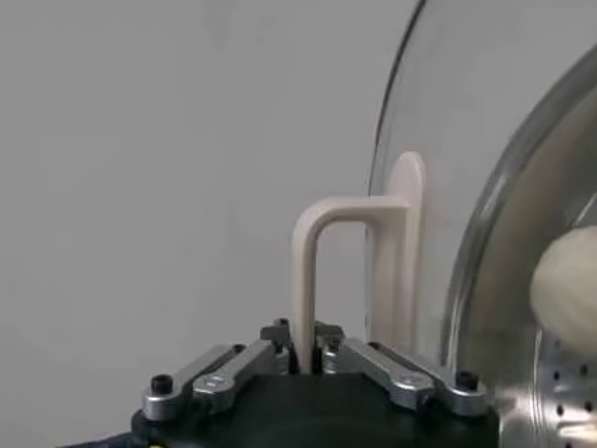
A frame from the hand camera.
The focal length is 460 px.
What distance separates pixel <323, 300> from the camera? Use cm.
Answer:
Roughly 56.1 cm from the viewpoint.
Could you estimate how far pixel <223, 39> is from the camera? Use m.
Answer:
Looks like 0.482 m.
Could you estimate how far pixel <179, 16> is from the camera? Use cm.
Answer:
Estimated at 47.3 cm.
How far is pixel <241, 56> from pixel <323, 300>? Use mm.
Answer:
It's about 294 mm.
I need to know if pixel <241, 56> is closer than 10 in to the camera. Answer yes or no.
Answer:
No
